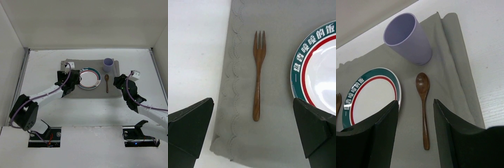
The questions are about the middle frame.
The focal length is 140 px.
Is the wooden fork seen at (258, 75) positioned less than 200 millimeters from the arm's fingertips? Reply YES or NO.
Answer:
YES.
